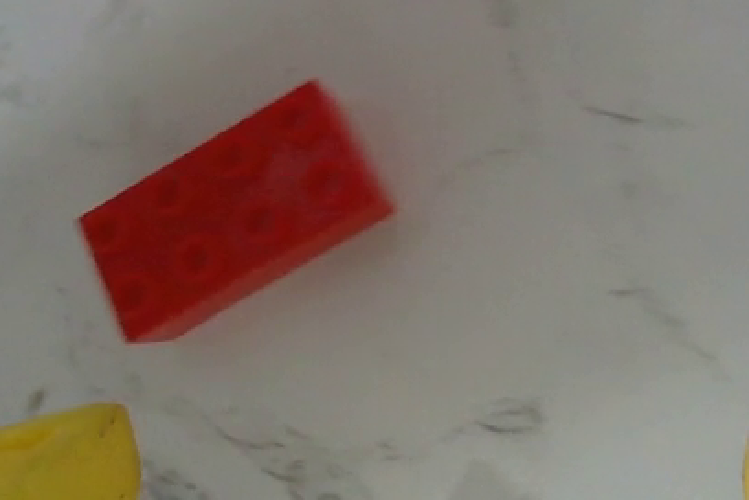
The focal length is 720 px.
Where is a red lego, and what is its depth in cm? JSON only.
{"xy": [279, 188], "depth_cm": 15.3}
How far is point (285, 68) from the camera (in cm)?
18.2
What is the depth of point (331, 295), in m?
0.169
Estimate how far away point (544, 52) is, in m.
0.171
